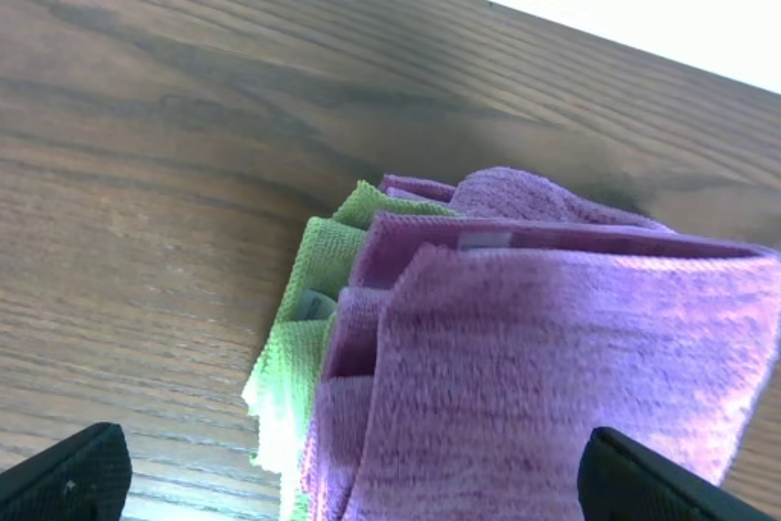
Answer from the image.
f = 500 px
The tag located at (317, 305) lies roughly 9.0 centimeters from the fingertips.
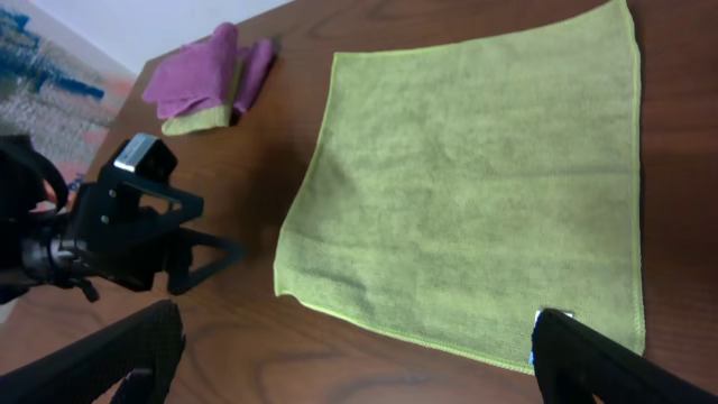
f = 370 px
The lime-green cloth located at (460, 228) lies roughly 22.2 centimeters from the fingertips.
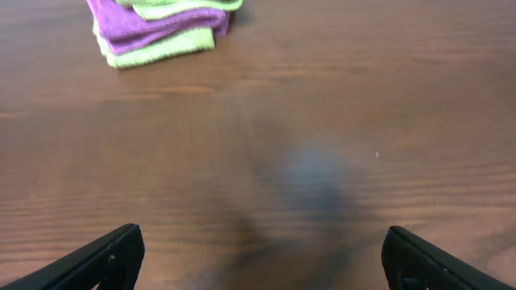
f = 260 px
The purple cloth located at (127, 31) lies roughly 31.6 centimeters from the fingertips.
